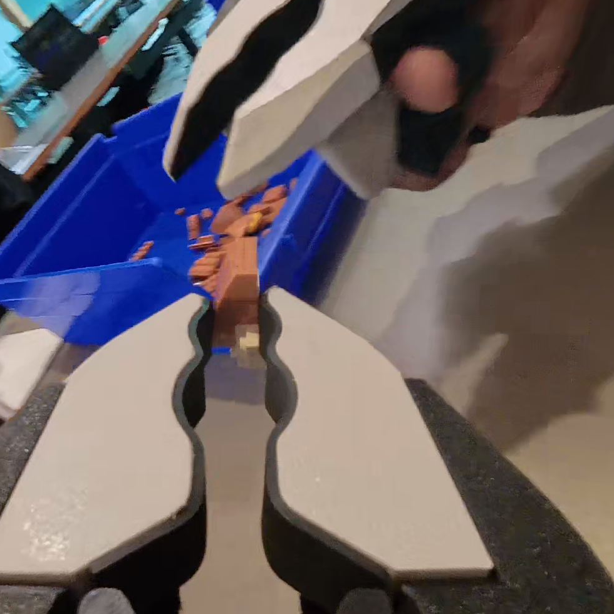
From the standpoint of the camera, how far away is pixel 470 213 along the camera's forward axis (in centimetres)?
31.2

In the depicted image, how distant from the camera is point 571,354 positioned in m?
0.23

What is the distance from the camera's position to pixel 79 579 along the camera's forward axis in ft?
0.19

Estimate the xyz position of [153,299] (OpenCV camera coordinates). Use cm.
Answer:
(-9.3, -0.4, 28.9)

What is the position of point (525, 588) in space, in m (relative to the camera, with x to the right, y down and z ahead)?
(0.026, 0.034, 0.064)

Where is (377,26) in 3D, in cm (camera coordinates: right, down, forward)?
(1.7, -7.5, 14.5)

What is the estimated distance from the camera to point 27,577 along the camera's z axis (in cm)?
5.6

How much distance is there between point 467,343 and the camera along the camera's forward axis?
25.2 centimetres

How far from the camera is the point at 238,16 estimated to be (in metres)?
0.18

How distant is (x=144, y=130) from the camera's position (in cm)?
47.6

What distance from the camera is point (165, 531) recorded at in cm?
6.4

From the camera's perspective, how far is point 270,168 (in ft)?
0.50
